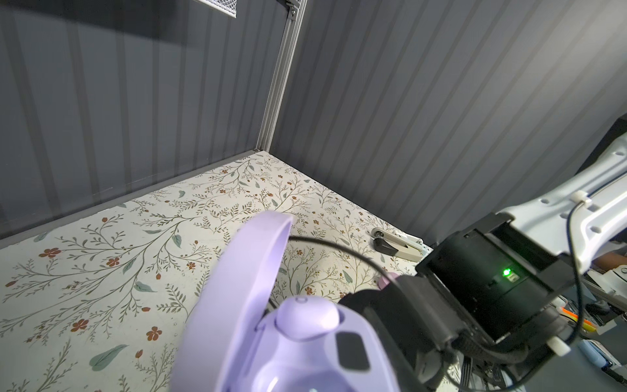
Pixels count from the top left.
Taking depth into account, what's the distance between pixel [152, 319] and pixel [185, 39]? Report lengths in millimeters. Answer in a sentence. The 3D distance between pixel [152, 319] and pixel [185, 39] comes to 466 millimeters.
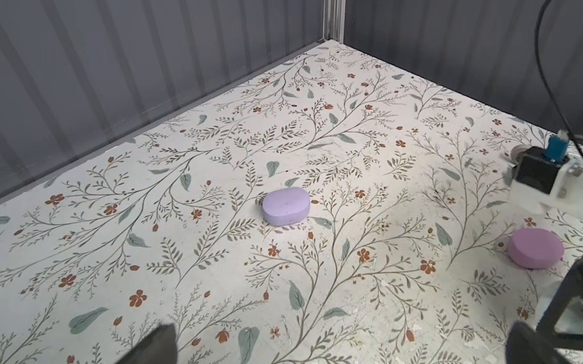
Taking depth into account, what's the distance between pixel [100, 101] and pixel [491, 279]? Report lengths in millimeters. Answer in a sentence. The 3D distance between pixel [100, 101] and pixel [491, 279] comes to 584 millimeters.
